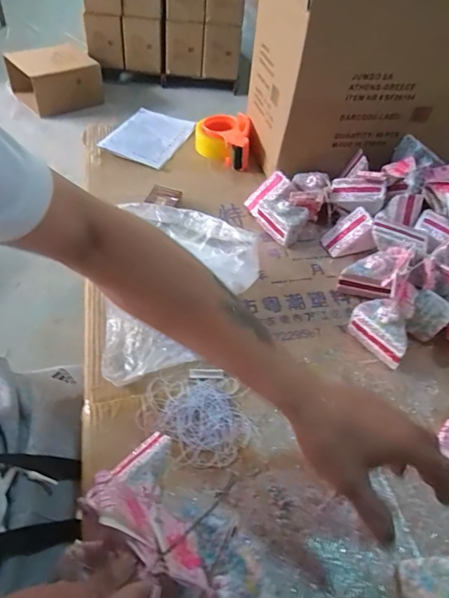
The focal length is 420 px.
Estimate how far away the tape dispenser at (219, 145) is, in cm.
90.8
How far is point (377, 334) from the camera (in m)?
0.56
